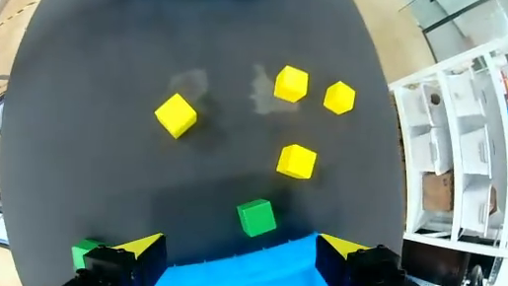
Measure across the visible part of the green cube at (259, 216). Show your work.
Physical span ≈ 3.4 cm
Opposite edges: (241, 222), (273, 213)
Span in pixels = √((273 − 241)² + (222 − 213)²) = 33 px
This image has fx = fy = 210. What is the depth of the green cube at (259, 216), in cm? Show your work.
Distance = focal length × physical span ÷ span in pixels = 210 × 3.4 ÷ 33 = 21.6 cm
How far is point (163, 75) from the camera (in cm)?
21.3
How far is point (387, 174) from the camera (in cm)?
28.6
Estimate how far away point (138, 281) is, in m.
0.065
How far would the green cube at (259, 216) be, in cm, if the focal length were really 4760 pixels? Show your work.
Distance = focal length × physical span ÷ span in pixels = 4760 × 3.4 ÷ 33 = 490.4 cm
